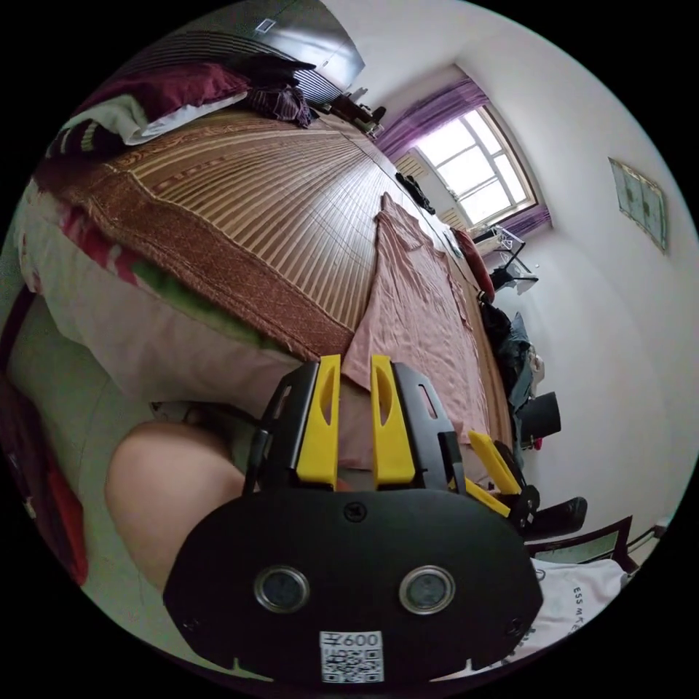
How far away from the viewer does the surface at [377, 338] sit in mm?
About 507 millimetres.

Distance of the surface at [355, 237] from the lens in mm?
About 639 millimetres.

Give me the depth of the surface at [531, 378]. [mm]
About 1744 millimetres.

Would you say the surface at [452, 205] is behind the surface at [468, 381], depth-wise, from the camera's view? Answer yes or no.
Yes.

